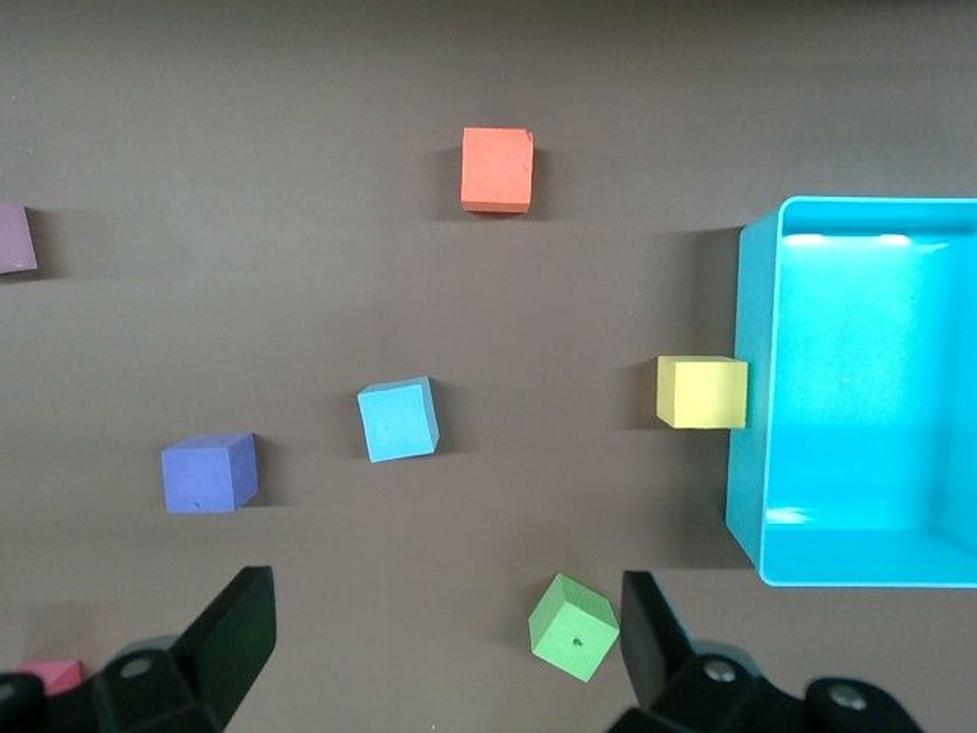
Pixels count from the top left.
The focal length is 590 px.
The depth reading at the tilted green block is 54 centimetres.
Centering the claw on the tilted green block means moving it 9 centimetres to the right and 22 centimetres down.
